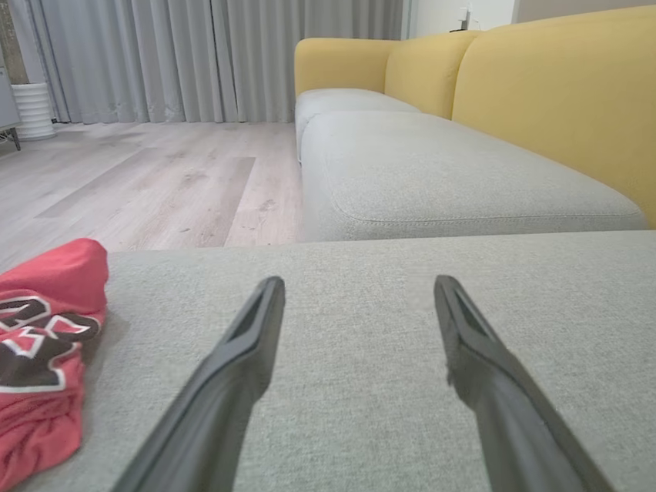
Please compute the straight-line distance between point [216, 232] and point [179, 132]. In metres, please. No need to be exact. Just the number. 2.10
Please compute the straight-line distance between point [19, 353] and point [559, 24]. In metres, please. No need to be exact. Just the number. 1.24
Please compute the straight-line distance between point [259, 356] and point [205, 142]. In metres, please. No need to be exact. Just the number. 2.86
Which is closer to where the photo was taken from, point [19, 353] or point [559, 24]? point [19, 353]
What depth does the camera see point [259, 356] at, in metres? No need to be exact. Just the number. 0.08
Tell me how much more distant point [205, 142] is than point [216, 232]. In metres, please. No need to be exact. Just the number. 1.38
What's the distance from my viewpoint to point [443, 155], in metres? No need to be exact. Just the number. 0.74
